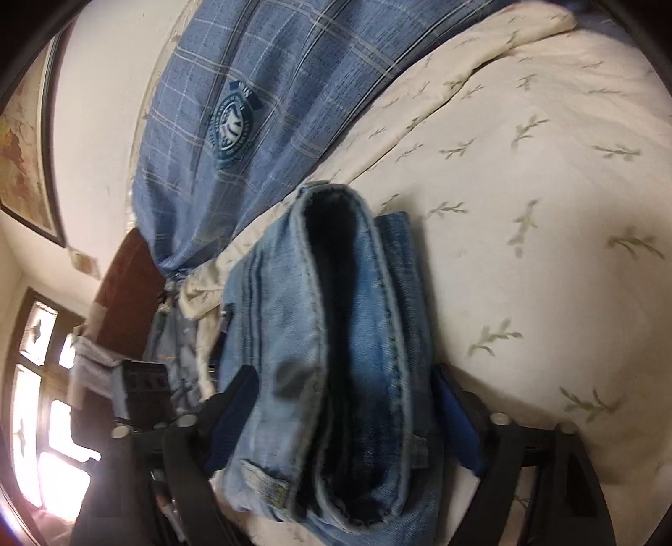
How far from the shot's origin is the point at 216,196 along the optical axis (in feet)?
1.34

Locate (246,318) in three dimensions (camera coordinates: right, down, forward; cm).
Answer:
(-5.7, 1.4, 14.9)

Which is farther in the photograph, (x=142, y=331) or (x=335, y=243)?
(x=142, y=331)

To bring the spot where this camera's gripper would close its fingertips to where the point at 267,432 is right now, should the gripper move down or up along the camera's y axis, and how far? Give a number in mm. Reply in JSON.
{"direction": "down", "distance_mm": 29}

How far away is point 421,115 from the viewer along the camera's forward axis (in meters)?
0.17

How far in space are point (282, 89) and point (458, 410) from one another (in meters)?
0.41

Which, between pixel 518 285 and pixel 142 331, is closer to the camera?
pixel 518 285

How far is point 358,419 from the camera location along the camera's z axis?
103 millimetres

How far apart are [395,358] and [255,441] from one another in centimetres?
8.2

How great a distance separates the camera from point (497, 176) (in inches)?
3.98

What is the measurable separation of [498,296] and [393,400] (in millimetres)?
60

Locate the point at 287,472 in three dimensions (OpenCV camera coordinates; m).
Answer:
(-0.021, 0.069, 0.082)

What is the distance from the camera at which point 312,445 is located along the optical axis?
3.60 inches

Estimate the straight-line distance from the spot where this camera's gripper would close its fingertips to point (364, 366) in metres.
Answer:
0.02

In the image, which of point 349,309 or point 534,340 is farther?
point 349,309

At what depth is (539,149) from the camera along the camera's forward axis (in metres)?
0.08

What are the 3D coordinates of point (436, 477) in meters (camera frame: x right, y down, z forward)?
(0.038, 0.073, 0.079)

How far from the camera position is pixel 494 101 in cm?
10.4

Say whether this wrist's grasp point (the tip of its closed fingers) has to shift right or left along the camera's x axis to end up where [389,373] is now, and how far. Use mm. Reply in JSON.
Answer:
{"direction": "right", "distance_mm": 18}

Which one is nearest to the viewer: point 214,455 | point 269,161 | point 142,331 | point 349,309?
point 214,455

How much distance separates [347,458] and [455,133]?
19.6 cm

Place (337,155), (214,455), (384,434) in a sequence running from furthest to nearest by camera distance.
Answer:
(337,155)
(384,434)
(214,455)

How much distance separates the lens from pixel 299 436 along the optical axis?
9.2 centimetres

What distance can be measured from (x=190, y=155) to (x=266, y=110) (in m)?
0.21

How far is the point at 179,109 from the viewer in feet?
1.07

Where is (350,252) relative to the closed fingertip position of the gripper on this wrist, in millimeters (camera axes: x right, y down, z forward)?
(4, -58, 1)

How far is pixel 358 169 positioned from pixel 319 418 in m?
0.23
